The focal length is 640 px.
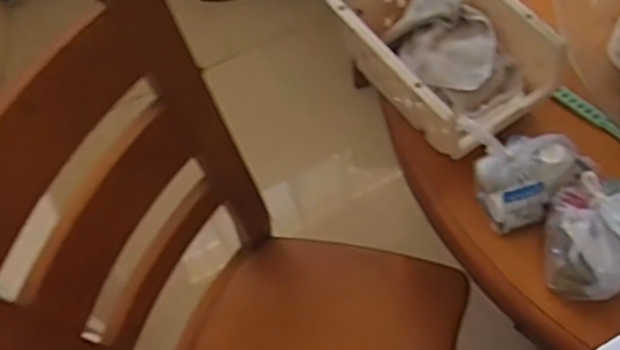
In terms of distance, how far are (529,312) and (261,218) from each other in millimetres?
521

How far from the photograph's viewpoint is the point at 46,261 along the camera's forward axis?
31.34 inches

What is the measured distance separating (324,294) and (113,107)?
49.7cm

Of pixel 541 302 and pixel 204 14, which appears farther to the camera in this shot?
pixel 204 14

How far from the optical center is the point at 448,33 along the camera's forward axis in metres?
0.874

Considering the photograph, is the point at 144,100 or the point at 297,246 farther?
the point at 297,246

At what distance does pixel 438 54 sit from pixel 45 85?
0.477 metres

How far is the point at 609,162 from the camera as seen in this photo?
33.58 inches

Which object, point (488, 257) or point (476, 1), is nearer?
point (488, 257)

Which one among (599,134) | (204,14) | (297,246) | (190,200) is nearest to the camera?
(599,134)

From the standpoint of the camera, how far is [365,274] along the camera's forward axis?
111.3 centimetres

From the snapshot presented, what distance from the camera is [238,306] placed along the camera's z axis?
1184 mm

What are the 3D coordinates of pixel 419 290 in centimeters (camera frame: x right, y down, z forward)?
(18.4, 19.3, 106.3)

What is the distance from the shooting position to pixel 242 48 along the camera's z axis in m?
2.901

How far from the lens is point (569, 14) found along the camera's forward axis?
956 millimetres

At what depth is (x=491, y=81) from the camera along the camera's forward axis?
81.6cm

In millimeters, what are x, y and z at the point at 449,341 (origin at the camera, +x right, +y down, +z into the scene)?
(226, 270, 1027)

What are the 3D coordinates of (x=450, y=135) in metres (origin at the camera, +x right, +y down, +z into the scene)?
(0.172, -0.049, 0.776)

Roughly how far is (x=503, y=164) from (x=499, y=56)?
0.158 meters

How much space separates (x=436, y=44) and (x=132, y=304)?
0.562 metres

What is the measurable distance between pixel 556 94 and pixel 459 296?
37.3cm

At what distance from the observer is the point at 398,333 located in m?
1.054

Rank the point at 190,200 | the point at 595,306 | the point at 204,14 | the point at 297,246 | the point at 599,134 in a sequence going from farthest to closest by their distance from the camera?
the point at 204,14 → the point at 297,246 → the point at 190,200 → the point at 599,134 → the point at 595,306
